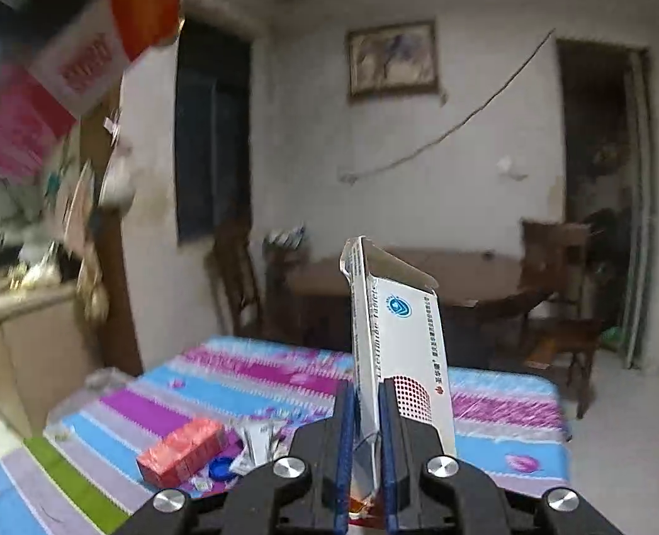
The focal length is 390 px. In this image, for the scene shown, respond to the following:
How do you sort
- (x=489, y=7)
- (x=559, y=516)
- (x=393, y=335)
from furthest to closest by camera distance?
(x=489, y=7)
(x=393, y=335)
(x=559, y=516)

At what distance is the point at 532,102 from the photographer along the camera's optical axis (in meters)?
1.848

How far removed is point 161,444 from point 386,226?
204.8cm

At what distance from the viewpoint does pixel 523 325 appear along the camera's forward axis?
1.853 m

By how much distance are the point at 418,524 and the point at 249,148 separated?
2.682 meters

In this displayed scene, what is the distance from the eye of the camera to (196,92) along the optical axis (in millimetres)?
1986

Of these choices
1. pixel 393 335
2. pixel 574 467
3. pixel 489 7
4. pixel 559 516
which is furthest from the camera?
pixel 489 7

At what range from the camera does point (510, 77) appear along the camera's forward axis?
6.147 ft

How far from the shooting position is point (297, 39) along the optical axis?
2.383 meters

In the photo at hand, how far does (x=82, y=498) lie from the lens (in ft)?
1.152

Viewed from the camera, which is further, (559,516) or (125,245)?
(125,245)

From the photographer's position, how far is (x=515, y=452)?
1.370 ft

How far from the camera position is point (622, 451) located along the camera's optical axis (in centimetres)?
114.1

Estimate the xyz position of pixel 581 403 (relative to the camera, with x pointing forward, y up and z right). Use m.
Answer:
(1.475, -0.638, 1.198)

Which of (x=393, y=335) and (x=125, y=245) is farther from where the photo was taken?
(x=125, y=245)

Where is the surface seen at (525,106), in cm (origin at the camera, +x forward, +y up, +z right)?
(186.9, 95.6, 109.2)

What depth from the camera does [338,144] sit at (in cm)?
239.8

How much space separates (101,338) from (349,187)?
1.686 meters

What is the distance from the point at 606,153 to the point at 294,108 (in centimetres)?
261.4

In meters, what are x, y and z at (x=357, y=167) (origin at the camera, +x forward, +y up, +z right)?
(2.370, 0.633, 0.166)

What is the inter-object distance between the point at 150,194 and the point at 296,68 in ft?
4.641

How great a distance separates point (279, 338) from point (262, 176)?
3.645 ft

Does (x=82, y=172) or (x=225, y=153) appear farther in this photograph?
(x=225, y=153)
